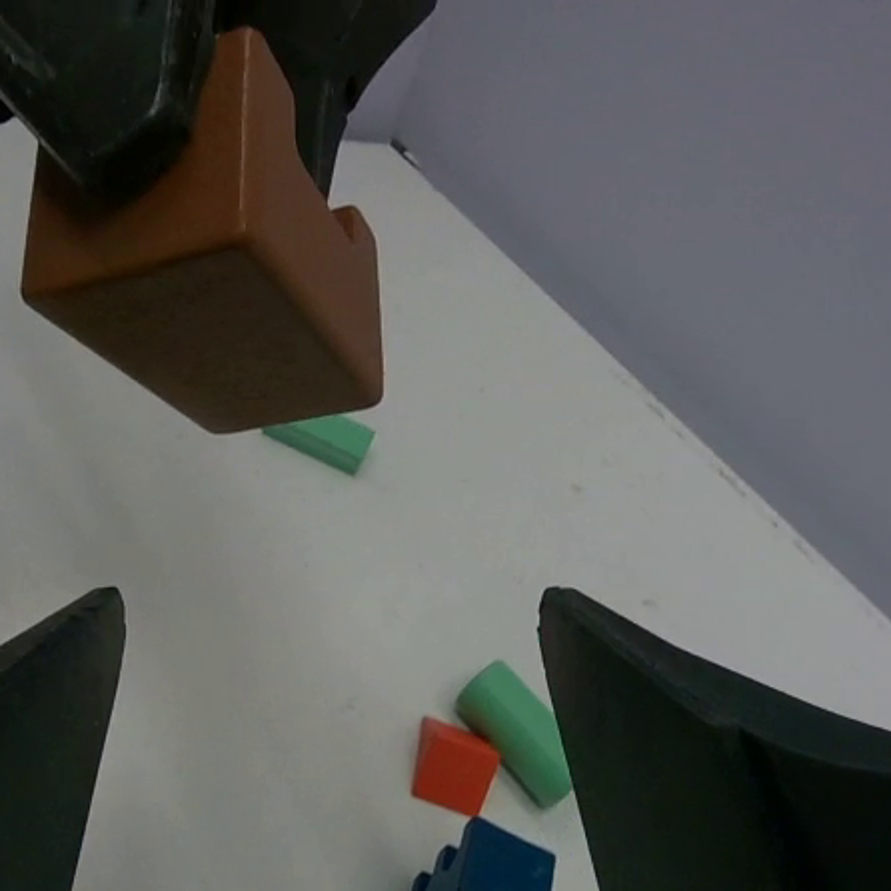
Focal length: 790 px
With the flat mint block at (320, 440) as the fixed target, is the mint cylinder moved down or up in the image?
up
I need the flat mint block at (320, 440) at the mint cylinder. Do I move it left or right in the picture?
right
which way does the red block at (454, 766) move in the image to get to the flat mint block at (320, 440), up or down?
up
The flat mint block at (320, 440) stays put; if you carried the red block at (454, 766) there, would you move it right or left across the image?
left
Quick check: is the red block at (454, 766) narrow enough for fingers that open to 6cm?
Yep.
